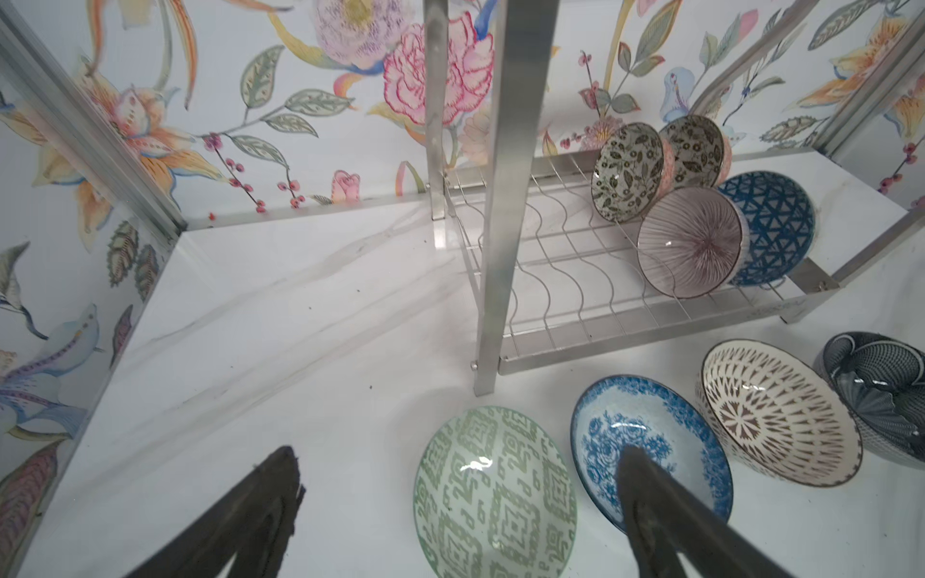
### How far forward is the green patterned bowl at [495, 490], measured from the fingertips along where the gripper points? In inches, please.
Something like 5 inches.

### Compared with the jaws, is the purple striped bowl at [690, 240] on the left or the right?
Right, that's it.

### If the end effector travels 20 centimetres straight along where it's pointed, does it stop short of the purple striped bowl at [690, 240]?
yes

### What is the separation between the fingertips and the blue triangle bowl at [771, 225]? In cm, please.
Distance is 41 centimetres.

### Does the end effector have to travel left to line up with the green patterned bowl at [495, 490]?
no

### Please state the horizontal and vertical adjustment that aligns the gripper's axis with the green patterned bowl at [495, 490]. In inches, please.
Move the gripper 1 inch to the right and 8 inches down.

